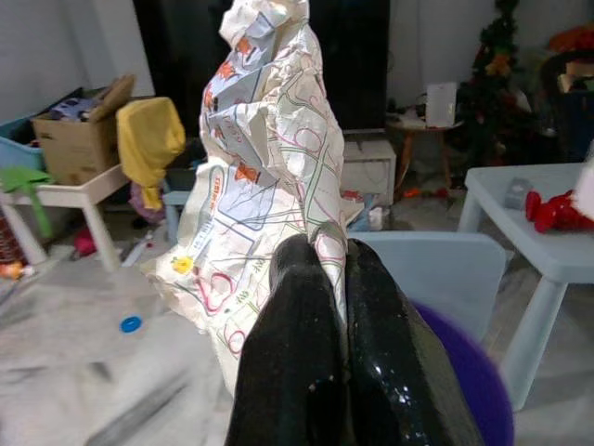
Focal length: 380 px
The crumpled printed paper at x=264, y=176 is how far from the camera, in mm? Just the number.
141
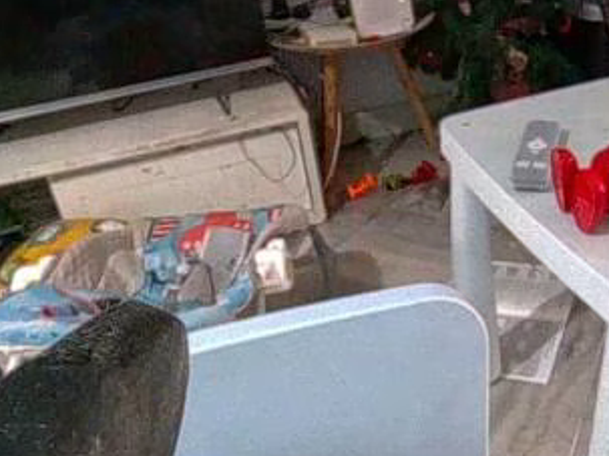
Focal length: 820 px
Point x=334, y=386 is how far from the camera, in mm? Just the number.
482
